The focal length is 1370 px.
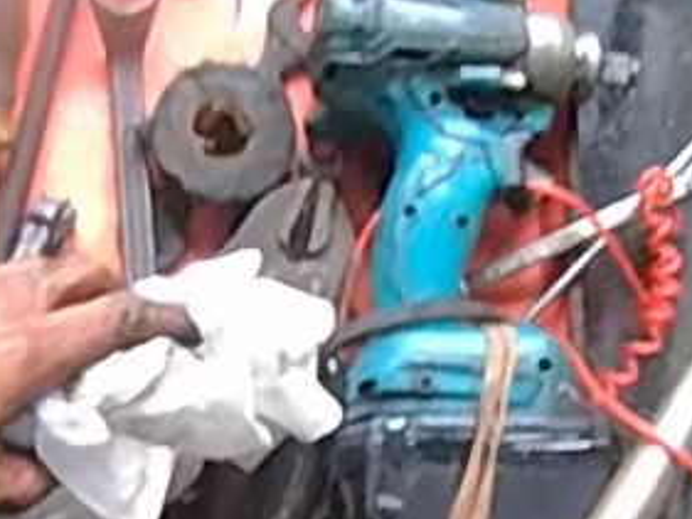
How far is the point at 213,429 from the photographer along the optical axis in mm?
532

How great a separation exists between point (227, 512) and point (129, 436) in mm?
105

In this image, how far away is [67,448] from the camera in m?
0.51

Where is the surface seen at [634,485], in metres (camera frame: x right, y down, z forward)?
(0.110, 0.087, 0.520)

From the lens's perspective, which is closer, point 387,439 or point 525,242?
point 387,439

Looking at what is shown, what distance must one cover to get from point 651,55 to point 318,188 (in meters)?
0.18

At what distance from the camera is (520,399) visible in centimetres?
55.1

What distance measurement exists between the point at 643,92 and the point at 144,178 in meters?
0.24

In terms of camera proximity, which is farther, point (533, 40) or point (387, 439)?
point (533, 40)

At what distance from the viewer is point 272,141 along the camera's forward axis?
0.63m

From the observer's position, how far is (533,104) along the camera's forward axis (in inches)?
23.85

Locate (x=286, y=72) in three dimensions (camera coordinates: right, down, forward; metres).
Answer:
(-0.028, -0.088, 0.646)

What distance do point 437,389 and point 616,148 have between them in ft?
0.62

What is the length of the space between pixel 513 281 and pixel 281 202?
11.4cm

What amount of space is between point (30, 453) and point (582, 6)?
1.119ft

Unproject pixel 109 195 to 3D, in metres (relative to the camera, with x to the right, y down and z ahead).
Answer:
(-0.107, -0.029, 0.637)

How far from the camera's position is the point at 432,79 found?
1.953ft

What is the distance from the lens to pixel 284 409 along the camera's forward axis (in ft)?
1.81

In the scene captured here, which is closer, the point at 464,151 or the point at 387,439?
the point at 387,439

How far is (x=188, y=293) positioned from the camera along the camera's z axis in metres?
0.57

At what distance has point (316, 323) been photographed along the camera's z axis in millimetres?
574
